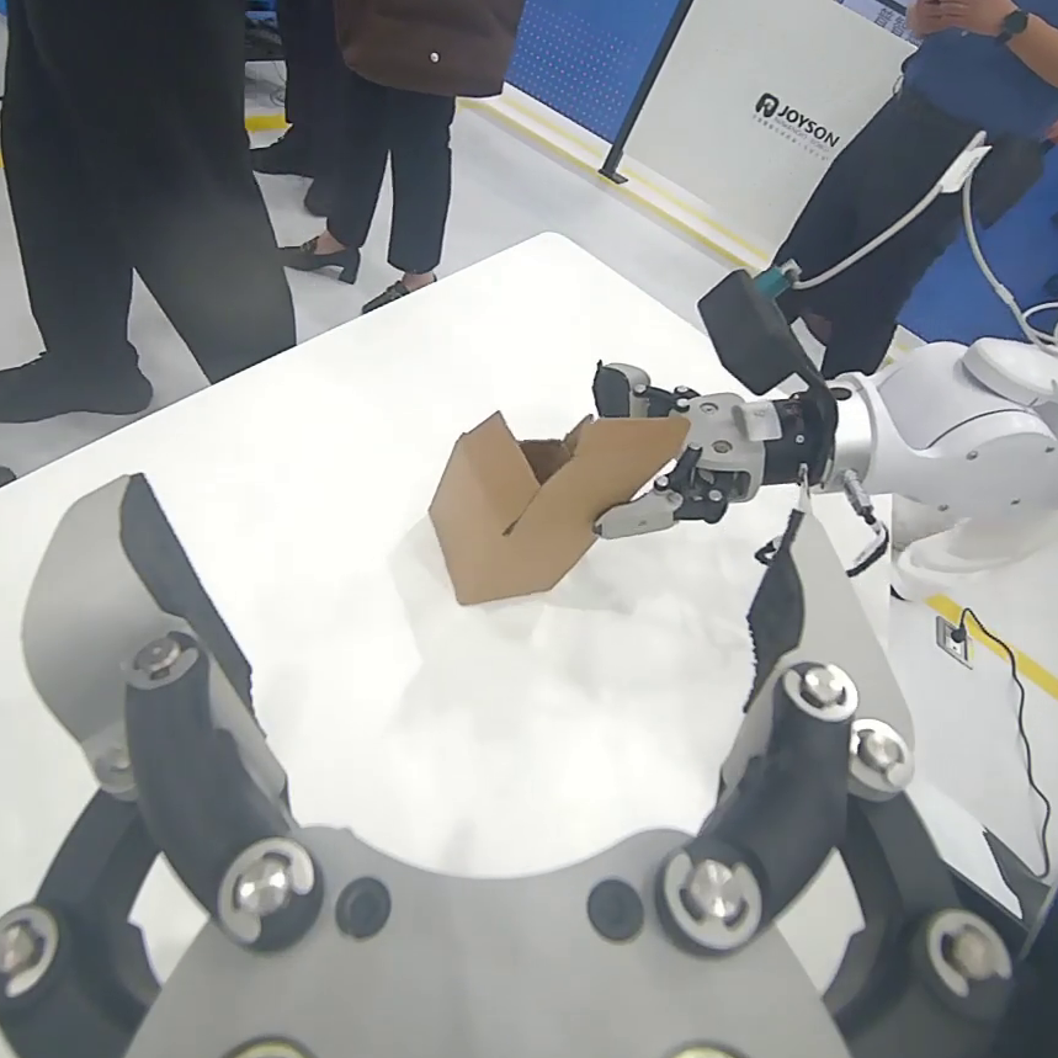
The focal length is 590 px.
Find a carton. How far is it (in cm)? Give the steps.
Location: (505, 521)
Edge pixels: (478, 425), (594, 532)
Size in pixels = sqrt((594 - 478)^2 + (532 - 425)^2) = 158 px
Actual size: about 10.0 cm
Distance = focal length * actual size / size in pixels = 590 * 10.0 / 158 = 37.3 cm
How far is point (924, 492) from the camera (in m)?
0.352
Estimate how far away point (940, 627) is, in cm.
163.8
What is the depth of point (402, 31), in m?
1.083
